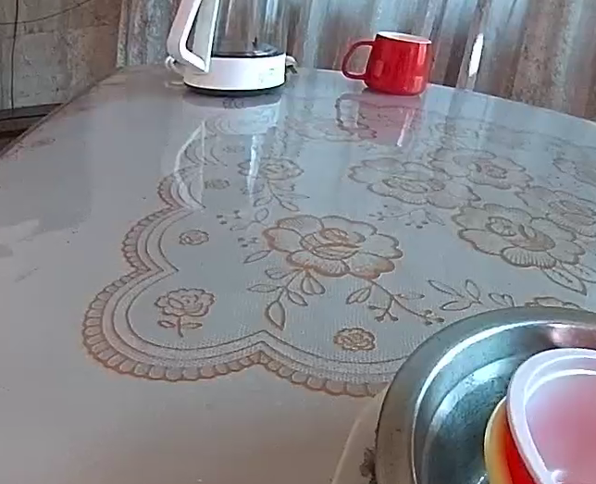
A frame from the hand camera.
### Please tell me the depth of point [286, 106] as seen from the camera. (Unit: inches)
Approximately 27.0 inches.

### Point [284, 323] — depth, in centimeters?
Around 30.1 centimeters.

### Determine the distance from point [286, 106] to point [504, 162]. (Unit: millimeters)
Around 264 millimeters.

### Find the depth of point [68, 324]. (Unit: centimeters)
Around 29.3 centimeters.

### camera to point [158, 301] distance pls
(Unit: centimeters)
Estimated at 31.4 centimeters.

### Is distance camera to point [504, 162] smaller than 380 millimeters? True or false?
False.

